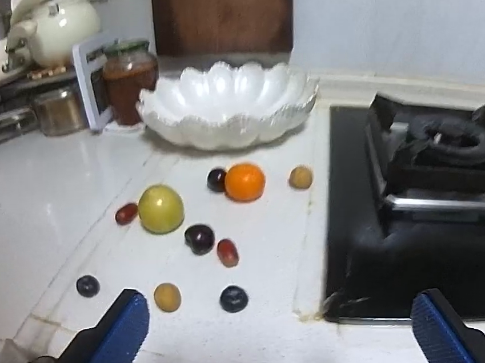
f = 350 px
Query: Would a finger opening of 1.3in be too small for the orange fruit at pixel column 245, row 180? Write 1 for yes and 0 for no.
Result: 1
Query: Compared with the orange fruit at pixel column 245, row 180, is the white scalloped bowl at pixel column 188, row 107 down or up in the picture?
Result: up
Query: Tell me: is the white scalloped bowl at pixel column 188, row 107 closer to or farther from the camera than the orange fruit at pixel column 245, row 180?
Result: farther
